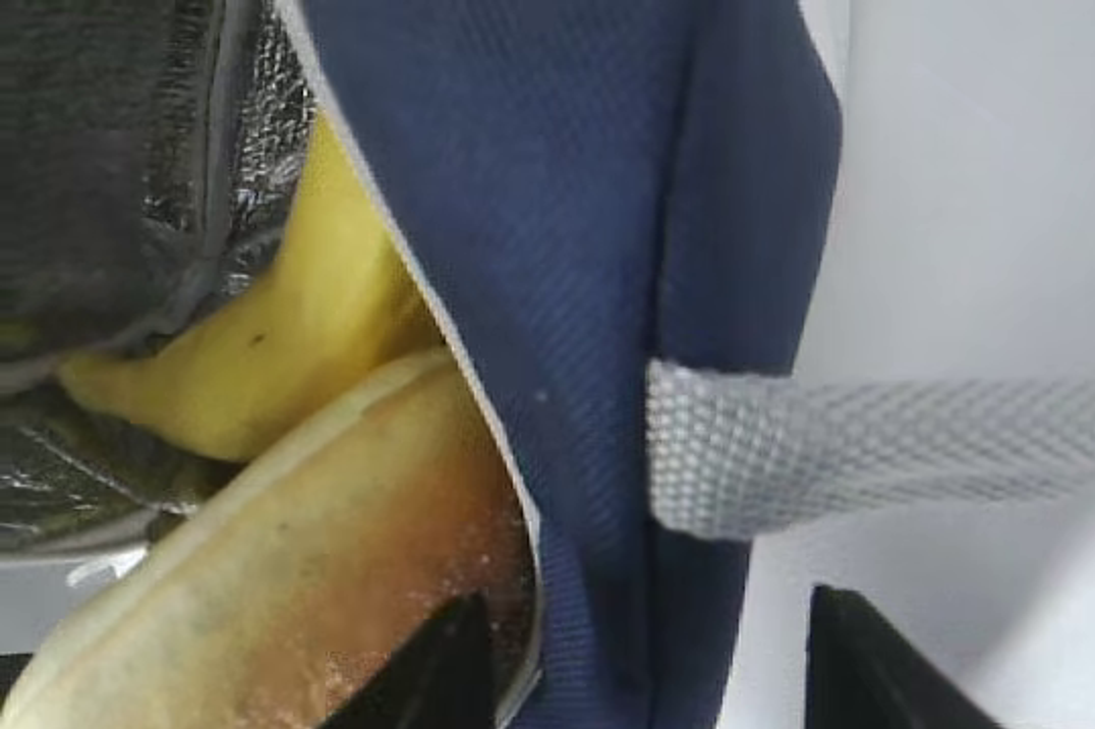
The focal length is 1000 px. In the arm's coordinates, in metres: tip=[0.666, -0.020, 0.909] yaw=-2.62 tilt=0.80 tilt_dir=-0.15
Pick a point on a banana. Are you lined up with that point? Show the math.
Banana: pixel (336, 310)
Where the gripper would land if lowered vertically: (998, 578)
Offset right in the image ≈ -0.097 m
Offset up in the image ≈ 0.057 m
Image right, in the arm's axes = (cos(yaw), sin(yaw)) = (cos(-2.62), sin(-2.62)) = (-0.867, -0.498)
Image up, in the arm's axes = (-sin(yaw), cos(yaw)) = (0.498, -0.867)
Move = offset right × image right + offset up × image up = -0.097 × (-0.867, -0.498) + 0.057 × (0.498, -0.867) = (0.112, -0.001) m
New position = tip + move = (0.666, -0.020) + (0.112, -0.001) = (0.778, -0.021) m
Distance to move = √(0.112² + (-0.001)²) = 0.112 m
Lined up (within 0.02 m)? 0.112 ≥ 0.02, so no
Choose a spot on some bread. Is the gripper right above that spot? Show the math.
Bread: pixel (214, 656)
Where the gripper would land if lowered vertically: (998, 578)
Offset right in the image ≈ -0.082 m
Offset up in the image ≈ -0.006 m
Image right, in the arm's axes = (cos(yaw), sin(yaw)) = (cos(-2.62), sin(-2.62)) = (-0.867, -0.498)
Image up, in the arm's axes = (-sin(yaw), cos(yaw)) = (0.498, -0.867)
Move = offset right × image right + offset up × image up = -0.082 × (-0.867, -0.498) + (-0.006) × (0.498, -0.867) = (0.068, 0.046) m
New position = tip + move = (0.666, -0.020) + (0.068, 0.046) = (0.734, 0.026) m
Distance to move = √(0.068² + 0.046²) = 0.082 m
Lined up (within 0.02 m)? 0.082 ≥ 0.02, so no
